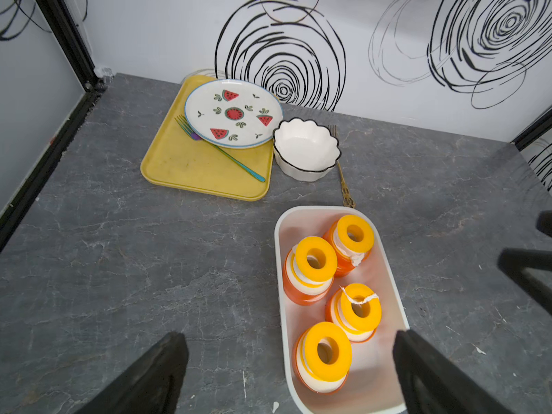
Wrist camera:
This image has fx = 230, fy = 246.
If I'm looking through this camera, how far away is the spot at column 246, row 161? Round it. 0.47 metres.
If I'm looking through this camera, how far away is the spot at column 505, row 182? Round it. 0.57 metres.
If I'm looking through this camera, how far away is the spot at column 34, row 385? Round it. 0.26 metres.
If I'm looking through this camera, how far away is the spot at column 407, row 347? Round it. 0.08 metres.
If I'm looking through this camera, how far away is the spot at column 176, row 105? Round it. 0.51 metres.
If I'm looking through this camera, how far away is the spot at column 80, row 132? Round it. 0.44 metres.
